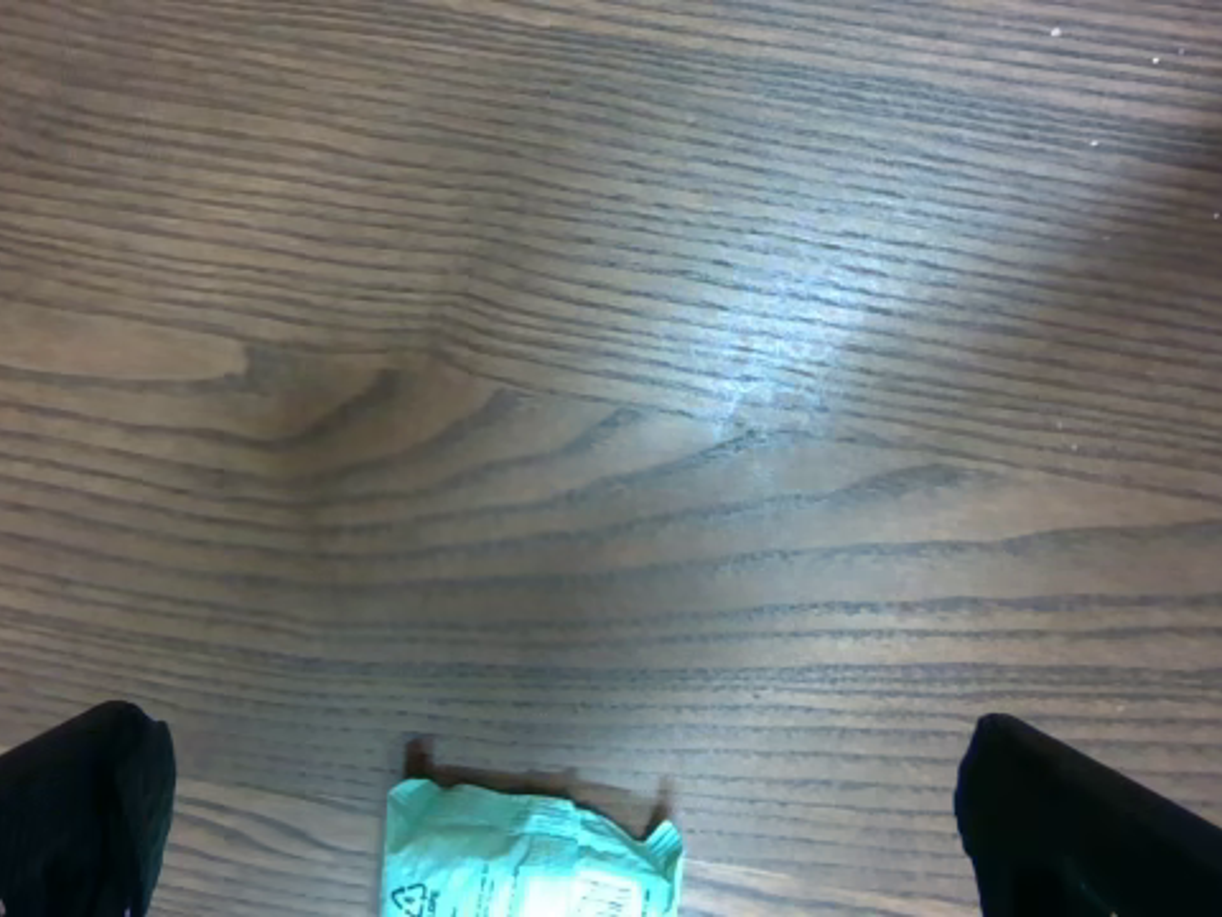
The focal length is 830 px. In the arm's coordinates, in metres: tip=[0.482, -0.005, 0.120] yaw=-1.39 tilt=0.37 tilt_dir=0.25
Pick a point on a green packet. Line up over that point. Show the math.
Green packet: at (495, 854)
Spot straight below the gripper: (561, 546)
Gap right in the image ≈ -0.016 m
Gap up in the image ≈ -0.076 m
Image right, in the arm's axes = (cos(yaw), sin(yaw)) = (cos(-1.39), sin(-1.39)) = (0.180, -0.984)
Image up, in the arm's axes = (-sin(yaw), cos(yaw)) = (0.984, 0.180)
Move = gap right × image right + gap up × image up = -0.016 × (0.180, -0.984) + (-0.076) × (0.984, 0.180) = (-0.078, 0.002) m
Target = tip + move = (0.482, -0.005) + (-0.078, 0.002) = (0.404, -0.003) m
Length of the move = √((-0.078)² + 0.002²) = 0.078 m
Lined up before the move (within 0.02 m)? 0.078 ≥ 0.02, so no
